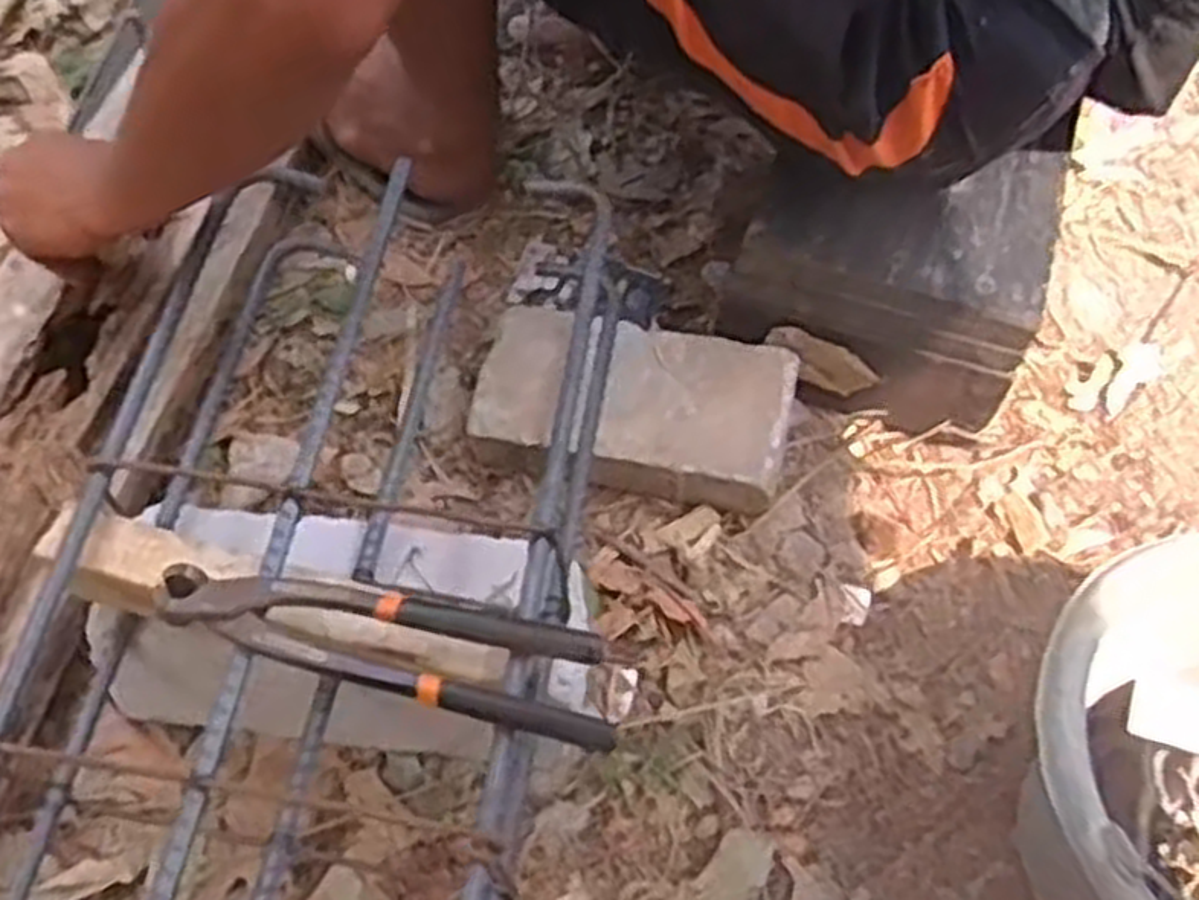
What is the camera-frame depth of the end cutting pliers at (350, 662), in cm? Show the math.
Opposite edges: (157, 607), (617, 734)
Real size across the line of sight: about 21.4 cm
Size in pixels = sqrt((617 - 157)^2 + (734 - 607)^2) = 477 px
Focal length: about 1180 px
Depth = focal length * real size / size in pixels = 1180 * 21.4 / 477 = 52.9 cm
